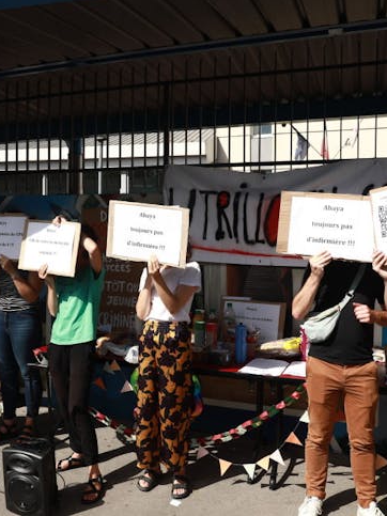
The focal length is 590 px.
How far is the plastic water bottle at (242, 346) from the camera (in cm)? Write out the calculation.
Endpoints: (241, 322), (241, 364)
Actual span ≈ 36.9 cm
Span in pixels = 364 − 322 = 42 px
Depth = focal length × actual span ÷ span in pixels = 590 × 36.9 ÷ 42 = 518.4 cm
